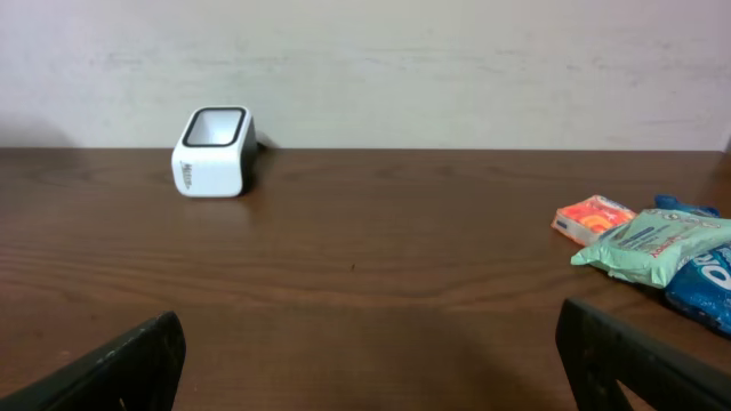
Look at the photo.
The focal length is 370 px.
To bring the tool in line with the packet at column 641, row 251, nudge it right.
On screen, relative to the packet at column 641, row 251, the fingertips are lower.
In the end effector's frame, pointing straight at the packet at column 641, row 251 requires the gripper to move down.
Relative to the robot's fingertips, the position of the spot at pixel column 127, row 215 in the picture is higher.
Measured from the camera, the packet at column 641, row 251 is 33cm away.
